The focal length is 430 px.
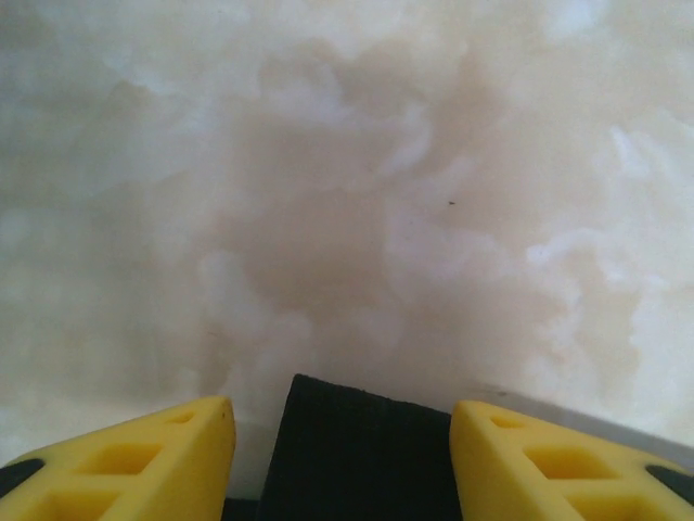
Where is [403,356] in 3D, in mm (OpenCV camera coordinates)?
(17, 24, 111)

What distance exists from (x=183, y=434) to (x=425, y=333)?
64 mm

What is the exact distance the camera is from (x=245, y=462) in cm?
11.0

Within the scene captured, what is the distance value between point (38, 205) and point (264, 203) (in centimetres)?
6.2

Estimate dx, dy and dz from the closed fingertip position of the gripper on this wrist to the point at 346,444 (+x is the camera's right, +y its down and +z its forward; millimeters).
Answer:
(1, 7, 5)

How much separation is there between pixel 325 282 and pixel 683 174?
0.329ft

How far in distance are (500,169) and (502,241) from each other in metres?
0.019

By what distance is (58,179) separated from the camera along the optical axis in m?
0.116

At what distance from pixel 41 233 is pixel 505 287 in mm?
126

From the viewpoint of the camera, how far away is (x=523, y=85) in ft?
0.378

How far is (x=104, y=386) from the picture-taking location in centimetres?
11.2

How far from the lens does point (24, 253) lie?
4.52 inches

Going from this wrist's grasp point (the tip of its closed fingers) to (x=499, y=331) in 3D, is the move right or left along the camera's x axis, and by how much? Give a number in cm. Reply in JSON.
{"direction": "right", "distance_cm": 4.1}

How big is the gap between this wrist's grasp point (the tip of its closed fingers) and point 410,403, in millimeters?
24

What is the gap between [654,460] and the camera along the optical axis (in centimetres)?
6.6

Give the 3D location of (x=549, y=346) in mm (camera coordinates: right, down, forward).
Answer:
(55, 22, 111)

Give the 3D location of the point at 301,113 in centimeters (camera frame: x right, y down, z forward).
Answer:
(-1.0, -4.1, 11.6)

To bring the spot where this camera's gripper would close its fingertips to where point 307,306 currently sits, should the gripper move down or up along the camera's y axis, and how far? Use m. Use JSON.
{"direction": "up", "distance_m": 0.023}

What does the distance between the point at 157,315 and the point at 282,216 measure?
1.67 inches

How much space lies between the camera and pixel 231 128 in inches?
4.57

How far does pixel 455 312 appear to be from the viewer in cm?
11.2

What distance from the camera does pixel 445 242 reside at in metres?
0.113
